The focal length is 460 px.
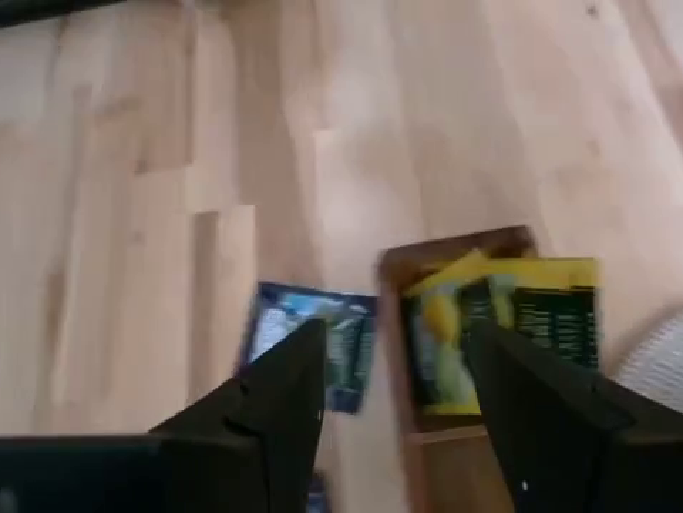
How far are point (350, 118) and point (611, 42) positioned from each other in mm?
183

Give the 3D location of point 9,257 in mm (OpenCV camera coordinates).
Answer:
(-234, 1, 333)

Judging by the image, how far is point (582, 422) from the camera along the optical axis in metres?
0.060

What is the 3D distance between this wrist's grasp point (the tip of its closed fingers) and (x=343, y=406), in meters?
0.155

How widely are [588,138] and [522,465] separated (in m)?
0.258

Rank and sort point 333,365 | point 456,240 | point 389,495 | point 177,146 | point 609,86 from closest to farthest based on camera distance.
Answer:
1. point 456,240
2. point 389,495
3. point 333,365
4. point 609,86
5. point 177,146

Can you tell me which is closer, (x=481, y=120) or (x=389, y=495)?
(x=389, y=495)

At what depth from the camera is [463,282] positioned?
20.4 centimetres

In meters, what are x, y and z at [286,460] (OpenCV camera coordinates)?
(-0.008, 0.031, 0.070)

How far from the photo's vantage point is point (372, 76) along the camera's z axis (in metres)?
0.328

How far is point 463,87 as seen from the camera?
310 millimetres

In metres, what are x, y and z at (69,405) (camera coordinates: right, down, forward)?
(-0.164, 0.090, 0.283)

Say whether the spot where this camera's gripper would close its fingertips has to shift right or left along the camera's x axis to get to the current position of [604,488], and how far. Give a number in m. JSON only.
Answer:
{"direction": "right", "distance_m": 0.017}

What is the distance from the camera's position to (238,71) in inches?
13.93

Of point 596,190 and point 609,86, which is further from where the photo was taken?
point 609,86

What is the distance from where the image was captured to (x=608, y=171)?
0.267 metres

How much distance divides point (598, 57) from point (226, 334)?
0.300 m

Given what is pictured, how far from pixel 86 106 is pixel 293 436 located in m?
0.387

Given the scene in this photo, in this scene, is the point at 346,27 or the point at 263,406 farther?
the point at 346,27

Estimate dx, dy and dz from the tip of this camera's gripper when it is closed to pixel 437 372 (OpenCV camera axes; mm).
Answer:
(27, 33, 94)

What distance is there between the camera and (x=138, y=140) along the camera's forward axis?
0.349m

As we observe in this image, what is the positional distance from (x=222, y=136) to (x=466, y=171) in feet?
0.570

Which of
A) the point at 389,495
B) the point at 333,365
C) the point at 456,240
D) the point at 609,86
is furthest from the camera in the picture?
the point at 609,86

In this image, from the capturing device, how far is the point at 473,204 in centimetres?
27.8

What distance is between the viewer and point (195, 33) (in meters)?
0.378

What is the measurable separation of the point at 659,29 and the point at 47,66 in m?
0.473

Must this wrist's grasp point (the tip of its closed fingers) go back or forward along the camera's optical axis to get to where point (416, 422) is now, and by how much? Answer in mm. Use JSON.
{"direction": "forward", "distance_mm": 90}
